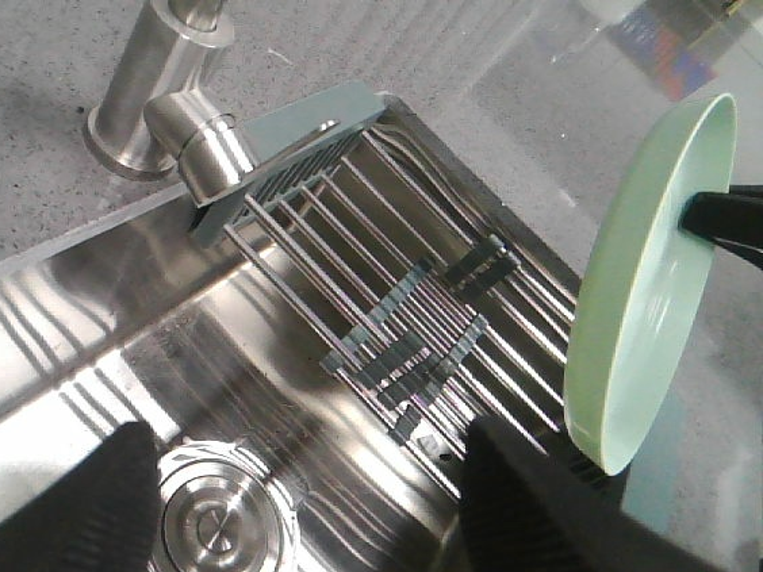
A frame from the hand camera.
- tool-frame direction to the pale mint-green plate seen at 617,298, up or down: down
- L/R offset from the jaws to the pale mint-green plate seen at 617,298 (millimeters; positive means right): 114
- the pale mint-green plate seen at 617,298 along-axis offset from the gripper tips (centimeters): 12.9
